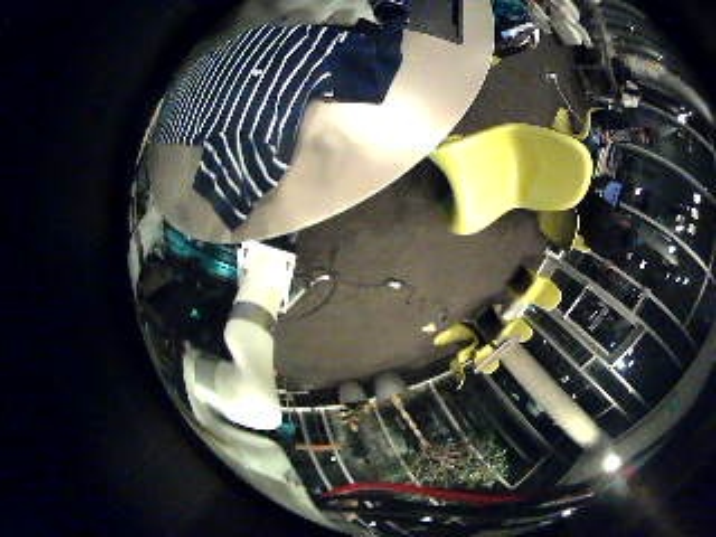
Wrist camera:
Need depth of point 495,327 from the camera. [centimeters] It's about 264.5 centimeters away.
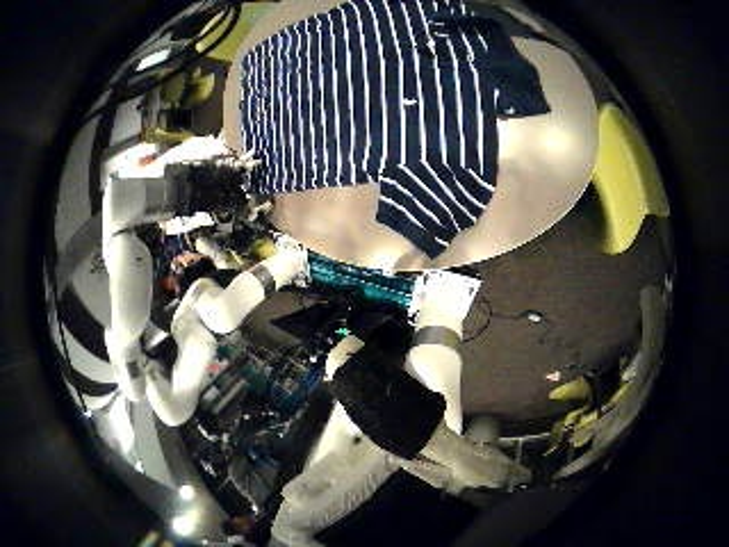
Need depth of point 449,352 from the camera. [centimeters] It's about 23.1 centimeters away.
